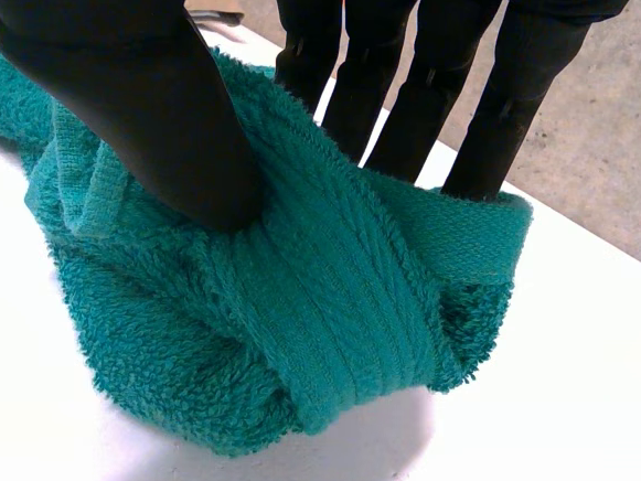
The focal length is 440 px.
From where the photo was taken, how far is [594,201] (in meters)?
0.577

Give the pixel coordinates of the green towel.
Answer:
(299,309)

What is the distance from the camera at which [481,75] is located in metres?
0.620

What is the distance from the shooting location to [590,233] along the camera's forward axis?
1.887 feet

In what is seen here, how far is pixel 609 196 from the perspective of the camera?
0.566 m

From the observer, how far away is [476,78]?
2.050 feet

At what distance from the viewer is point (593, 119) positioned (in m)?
0.558

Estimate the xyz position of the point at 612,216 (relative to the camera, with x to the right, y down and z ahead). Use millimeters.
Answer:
(384, -31, 569)

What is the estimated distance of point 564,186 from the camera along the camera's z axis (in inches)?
23.37

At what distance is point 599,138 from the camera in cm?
55.8

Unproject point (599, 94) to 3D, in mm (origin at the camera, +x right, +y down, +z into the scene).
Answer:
(354, -186, 548)
